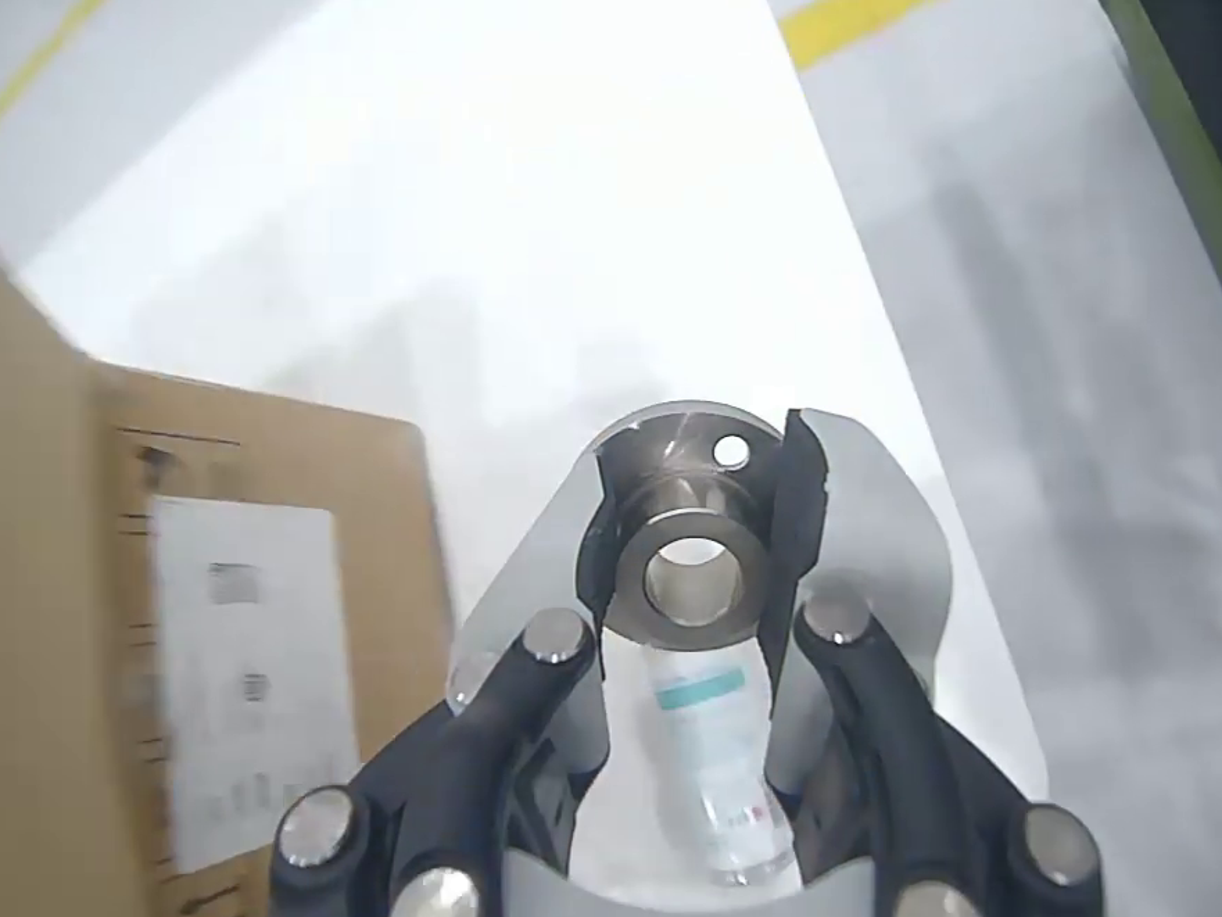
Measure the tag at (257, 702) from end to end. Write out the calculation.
True size ≈ 12.7 cm
Endpoints: (242, 504), (268, 843)
Size in pixels = √((268 − 242)² + (843 − 504)²) = 340 px
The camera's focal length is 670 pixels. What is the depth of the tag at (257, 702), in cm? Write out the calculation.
Depth = focal length × true size ÷ size in pixels = 670 × 12.7 ÷ 340 = 25.0 cm
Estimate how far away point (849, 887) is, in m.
0.061
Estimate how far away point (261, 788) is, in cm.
23.8
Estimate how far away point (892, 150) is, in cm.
90.4
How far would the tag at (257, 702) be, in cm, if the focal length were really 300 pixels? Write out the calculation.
Depth = focal length × true size ÷ size in pixels = 300 × 12.7 ÷ 340 = 11.2 cm
